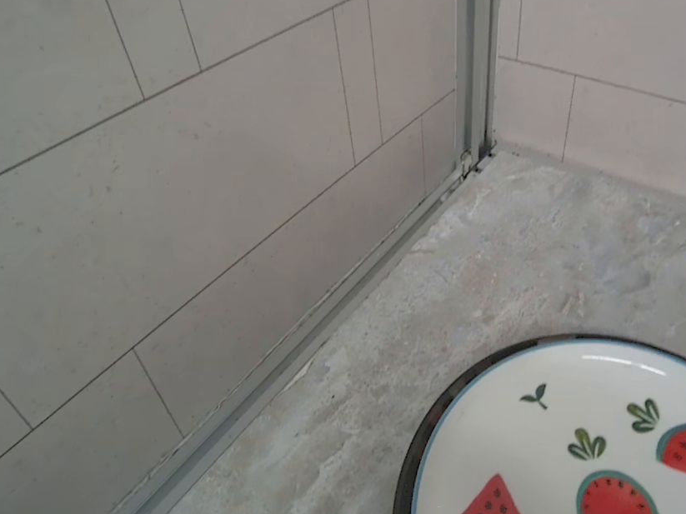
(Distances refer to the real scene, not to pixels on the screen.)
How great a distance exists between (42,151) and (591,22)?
1.357 feet

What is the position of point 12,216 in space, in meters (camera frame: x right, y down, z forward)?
(-0.146, -0.018, 0.286)

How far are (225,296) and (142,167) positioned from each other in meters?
0.110

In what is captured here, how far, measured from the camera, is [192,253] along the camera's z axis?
14.58 inches

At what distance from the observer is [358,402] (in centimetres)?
35.5

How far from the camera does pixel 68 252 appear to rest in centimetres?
31.2

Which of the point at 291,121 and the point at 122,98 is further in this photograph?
the point at 291,121

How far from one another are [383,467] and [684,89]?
37.5 cm

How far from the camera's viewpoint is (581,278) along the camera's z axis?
40.0 centimetres

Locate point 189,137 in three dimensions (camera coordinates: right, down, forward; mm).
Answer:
(-84, -64, 340)

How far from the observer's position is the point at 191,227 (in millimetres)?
362

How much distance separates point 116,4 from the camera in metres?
0.285

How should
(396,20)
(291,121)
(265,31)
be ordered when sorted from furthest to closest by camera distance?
(396,20) → (291,121) → (265,31)

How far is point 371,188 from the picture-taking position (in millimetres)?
492

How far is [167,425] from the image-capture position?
1.309 ft

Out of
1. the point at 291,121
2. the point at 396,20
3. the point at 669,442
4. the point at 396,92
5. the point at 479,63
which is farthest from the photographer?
the point at 479,63

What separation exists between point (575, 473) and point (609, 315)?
132 mm

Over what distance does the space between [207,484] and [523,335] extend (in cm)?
21.1

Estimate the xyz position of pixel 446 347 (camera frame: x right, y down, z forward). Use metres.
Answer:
(0.072, 0.058, 0.373)

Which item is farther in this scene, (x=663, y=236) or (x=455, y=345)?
(x=663, y=236)

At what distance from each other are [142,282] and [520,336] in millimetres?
239

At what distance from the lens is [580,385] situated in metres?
0.314

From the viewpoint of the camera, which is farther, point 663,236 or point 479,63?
point 479,63
